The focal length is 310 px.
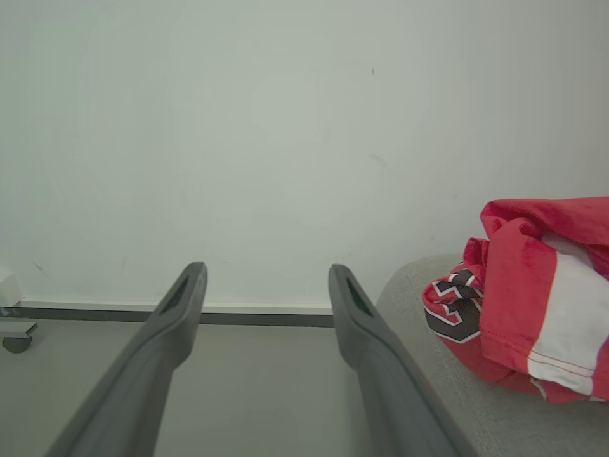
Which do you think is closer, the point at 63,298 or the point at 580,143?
the point at 580,143

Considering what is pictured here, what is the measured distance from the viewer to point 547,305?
0.21m

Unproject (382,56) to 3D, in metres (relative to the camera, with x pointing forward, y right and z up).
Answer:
(0.576, 0.132, 0.298)

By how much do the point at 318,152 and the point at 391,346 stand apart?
0.59m

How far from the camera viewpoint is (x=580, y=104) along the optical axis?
0.59 metres

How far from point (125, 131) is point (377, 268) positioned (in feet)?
2.07

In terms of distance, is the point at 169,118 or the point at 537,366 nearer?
the point at 537,366

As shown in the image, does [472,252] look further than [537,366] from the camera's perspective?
Yes

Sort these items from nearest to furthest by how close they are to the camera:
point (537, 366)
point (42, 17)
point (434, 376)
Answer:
point (537, 366) → point (434, 376) → point (42, 17)

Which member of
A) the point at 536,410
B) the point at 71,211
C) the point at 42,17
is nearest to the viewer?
the point at 536,410

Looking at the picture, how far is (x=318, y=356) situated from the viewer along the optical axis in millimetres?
722

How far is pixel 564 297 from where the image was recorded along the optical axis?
8.46 inches

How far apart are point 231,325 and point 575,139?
84.4cm

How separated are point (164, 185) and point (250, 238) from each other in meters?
0.23

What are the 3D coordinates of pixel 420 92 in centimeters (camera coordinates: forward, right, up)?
(59.6, 20.4, 24.3)

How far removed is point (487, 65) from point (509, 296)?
513mm

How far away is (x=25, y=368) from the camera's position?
0.67 metres

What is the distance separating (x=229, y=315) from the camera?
80.0 centimetres

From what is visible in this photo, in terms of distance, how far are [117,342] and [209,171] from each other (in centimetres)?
52.0

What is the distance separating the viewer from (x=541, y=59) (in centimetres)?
57.0

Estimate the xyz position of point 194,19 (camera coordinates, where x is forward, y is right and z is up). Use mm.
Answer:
(556, -197, 374)

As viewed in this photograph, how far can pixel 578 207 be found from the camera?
0.24 m

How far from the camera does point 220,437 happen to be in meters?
0.53
